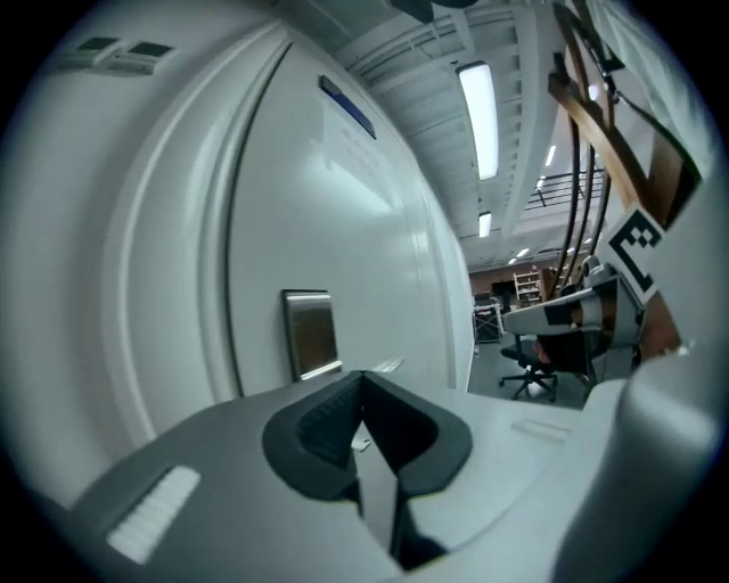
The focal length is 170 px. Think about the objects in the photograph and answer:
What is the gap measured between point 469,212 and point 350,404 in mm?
3384

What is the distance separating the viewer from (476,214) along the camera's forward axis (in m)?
2.60

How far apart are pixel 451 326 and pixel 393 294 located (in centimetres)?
61.7

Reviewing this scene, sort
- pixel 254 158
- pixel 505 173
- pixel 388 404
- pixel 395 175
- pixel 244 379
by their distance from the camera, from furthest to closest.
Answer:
1. pixel 505 173
2. pixel 395 175
3. pixel 254 158
4. pixel 244 379
5. pixel 388 404

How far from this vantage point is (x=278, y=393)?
71mm

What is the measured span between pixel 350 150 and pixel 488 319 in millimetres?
3524

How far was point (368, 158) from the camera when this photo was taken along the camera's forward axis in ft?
1.39

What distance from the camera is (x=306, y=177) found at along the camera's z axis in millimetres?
235

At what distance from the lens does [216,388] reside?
4.47 inches

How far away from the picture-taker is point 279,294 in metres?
0.18

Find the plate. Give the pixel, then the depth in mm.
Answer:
[309, 334], 196 mm

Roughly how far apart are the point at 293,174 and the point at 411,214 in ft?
1.80

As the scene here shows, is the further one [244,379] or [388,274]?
[388,274]

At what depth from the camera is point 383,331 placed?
34.3 cm

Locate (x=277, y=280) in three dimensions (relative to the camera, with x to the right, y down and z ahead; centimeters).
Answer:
(-9.6, -1.3, 18.3)

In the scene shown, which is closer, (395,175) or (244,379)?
(244,379)

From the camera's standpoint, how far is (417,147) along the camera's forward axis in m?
1.30

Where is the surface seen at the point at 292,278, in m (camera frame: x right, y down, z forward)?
(-0.085, -0.016, 0.198)
